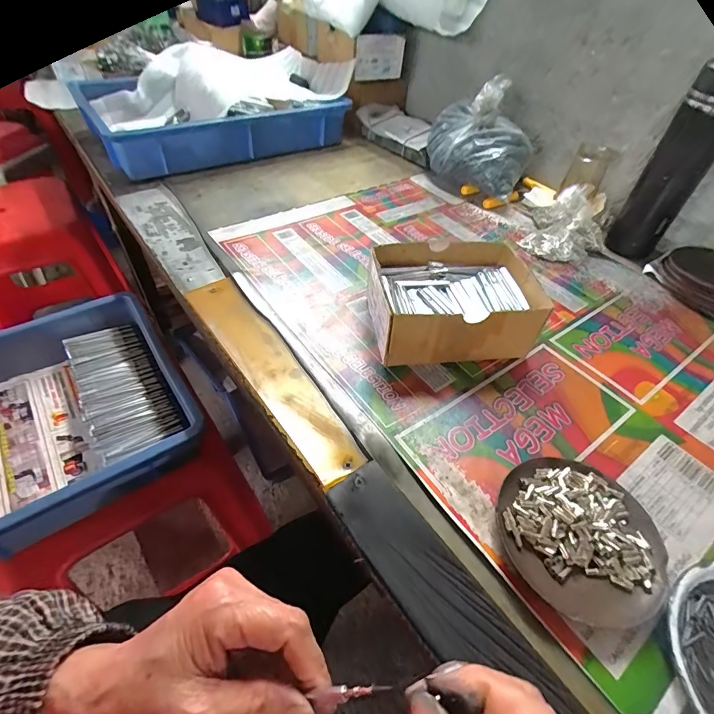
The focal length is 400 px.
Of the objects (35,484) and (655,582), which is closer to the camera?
(655,582)

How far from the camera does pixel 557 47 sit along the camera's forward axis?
60.9 cm

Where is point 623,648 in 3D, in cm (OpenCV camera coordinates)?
(17.1, 18.7, 25.5)

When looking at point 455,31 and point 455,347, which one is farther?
point 455,31

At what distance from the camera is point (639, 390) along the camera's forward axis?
404mm

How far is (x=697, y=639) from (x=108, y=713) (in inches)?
13.35

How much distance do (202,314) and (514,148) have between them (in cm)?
53.2

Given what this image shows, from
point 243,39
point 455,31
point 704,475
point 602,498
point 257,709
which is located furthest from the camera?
point 243,39

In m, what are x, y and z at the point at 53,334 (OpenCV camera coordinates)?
(-0.423, -0.031, 0.556)

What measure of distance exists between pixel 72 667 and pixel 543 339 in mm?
466

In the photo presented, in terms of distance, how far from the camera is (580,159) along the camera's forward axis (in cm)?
60.0

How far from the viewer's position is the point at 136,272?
3.513 ft

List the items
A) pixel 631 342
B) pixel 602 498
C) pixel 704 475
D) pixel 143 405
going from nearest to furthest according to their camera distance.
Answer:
pixel 602 498 → pixel 704 475 → pixel 631 342 → pixel 143 405

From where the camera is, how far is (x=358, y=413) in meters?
0.357

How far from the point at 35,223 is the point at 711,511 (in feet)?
4.017

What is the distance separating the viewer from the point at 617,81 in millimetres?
568

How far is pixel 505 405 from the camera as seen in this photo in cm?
38.3

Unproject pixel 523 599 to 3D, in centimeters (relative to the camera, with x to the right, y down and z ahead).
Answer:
(11.4, 16.5, 27.2)

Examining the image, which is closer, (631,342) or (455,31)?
(631,342)

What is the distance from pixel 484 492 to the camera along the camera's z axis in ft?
1.054

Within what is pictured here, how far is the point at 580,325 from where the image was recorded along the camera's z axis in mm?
471

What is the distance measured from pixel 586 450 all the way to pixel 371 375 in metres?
0.204

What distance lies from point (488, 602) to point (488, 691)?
12.0 cm
